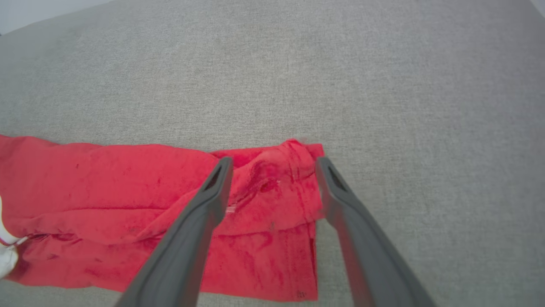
Q1. what depth is point (x=327, y=87) at
I need it in cm. Tell me briefly.
A1. The camera depth at point (x=327, y=87) is 21.0 cm.

Q2. Looking at this photo, what's the depth of point (x=49, y=212)? I need it in cm. Tell me briefly.
A2. Along the camera's viewing axis, point (x=49, y=212) is 19.2 cm out.

Q3. closer one? point (x=420, y=82) / point (x=212, y=286)
Answer in a sentence.
A3. Of point (x=420, y=82) and point (x=212, y=286), the one in front from the camera's view is point (x=212, y=286).

Q4. What's the camera's distance to point (x=276, y=64)? I need it in cm. Answer in a sentence.
A4. From the viewpoint of this photo, point (x=276, y=64) is 23.1 cm away.

